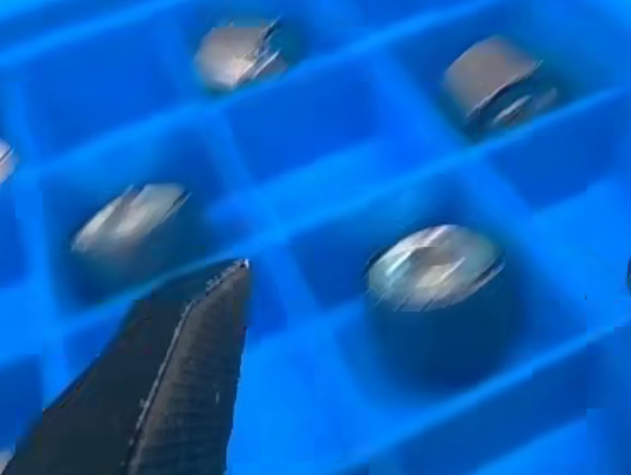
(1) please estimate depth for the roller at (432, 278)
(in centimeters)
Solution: 15.1 centimeters
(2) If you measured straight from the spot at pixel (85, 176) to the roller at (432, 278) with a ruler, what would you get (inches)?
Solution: 4.0 inches
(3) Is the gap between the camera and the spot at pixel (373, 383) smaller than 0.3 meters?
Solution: yes
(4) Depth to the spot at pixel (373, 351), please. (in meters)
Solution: 0.162 meters
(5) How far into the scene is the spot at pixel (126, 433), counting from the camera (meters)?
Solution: 0.064 meters
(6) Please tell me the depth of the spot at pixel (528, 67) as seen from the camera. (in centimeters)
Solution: 18.4 centimeters
